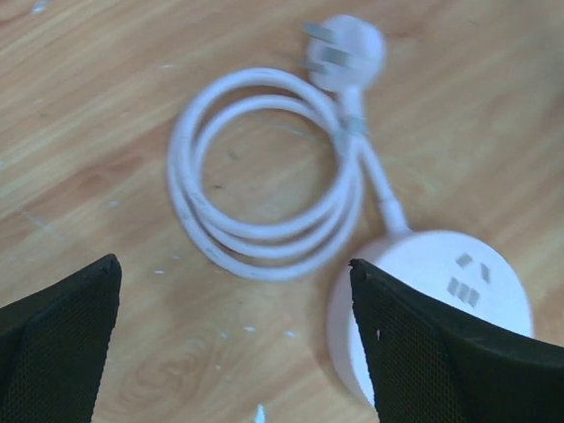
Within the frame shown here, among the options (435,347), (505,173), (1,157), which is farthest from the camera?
(505,173)

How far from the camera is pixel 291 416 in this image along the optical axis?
0.221 metres

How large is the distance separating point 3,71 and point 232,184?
0.123 meters

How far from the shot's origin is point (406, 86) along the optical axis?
25.1 centimetres

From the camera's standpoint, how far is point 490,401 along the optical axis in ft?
0.232

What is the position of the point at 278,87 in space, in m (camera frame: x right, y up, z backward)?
(-0.003, 0.065, -0.225)

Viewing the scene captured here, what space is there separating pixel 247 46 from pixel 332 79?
50 mm

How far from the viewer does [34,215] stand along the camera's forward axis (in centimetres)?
19.1

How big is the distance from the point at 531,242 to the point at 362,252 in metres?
0.112

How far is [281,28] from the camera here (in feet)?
0.761

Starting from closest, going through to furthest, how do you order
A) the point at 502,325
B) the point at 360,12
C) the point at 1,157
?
1. the point at 1,157
2. the point at 502,325
3. the point at 360,12

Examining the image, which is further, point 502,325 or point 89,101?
point 502,325

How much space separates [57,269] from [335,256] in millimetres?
141

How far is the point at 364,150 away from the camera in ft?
0.748

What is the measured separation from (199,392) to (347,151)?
0.463 feet

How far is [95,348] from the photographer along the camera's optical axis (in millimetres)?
121

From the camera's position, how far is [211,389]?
210 millimetres

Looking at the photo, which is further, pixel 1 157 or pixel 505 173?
pixel 505 173

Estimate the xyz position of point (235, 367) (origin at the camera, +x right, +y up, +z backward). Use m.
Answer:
(-0.024, -0.079, -0.214)

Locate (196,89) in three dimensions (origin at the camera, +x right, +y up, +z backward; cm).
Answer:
(-4.4, 6.3, -21.7)

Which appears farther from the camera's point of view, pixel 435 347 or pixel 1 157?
pixel 1 157

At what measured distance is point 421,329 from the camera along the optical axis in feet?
0.312

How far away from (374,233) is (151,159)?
12.5 centimetres
